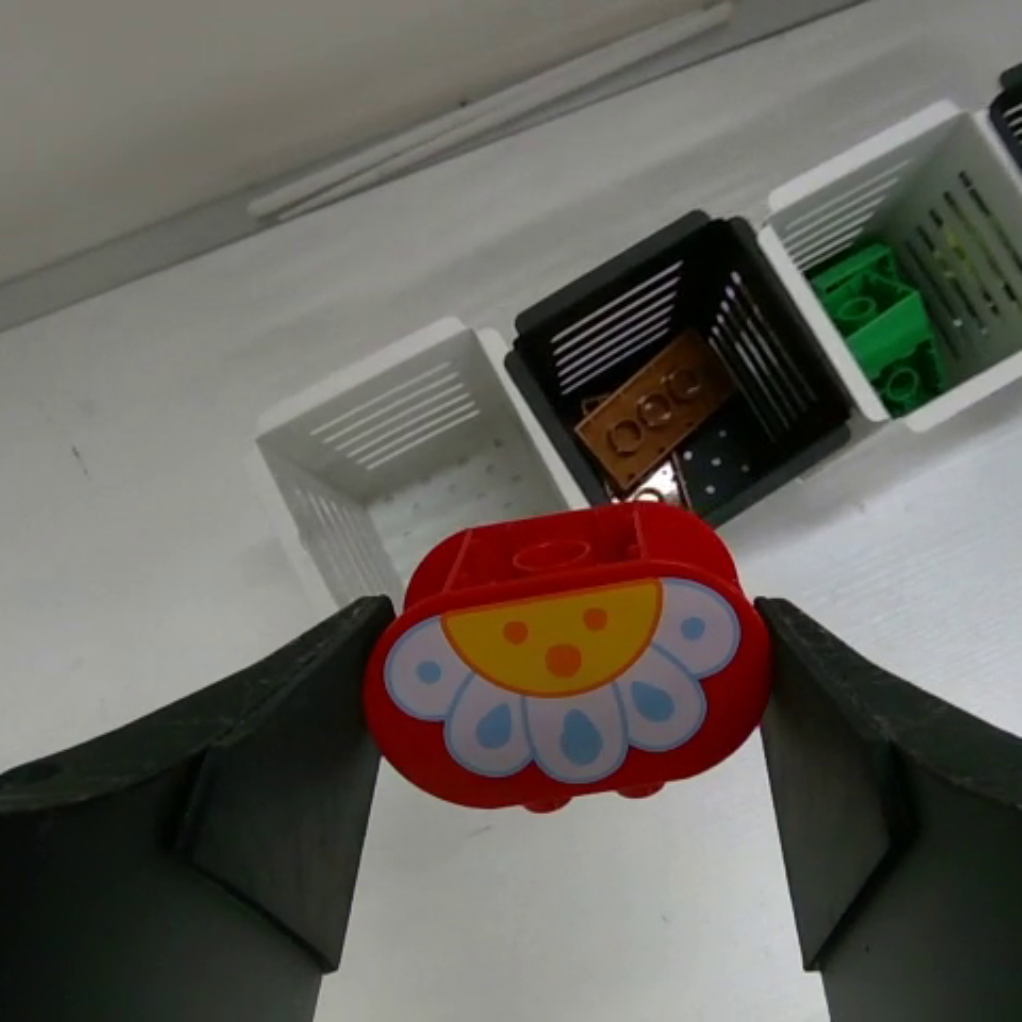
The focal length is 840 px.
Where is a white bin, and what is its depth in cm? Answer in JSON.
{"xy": [931, 186], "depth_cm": 29.1}
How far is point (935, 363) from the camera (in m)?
0.311
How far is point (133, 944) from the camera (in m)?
0.067
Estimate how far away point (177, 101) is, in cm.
32.5
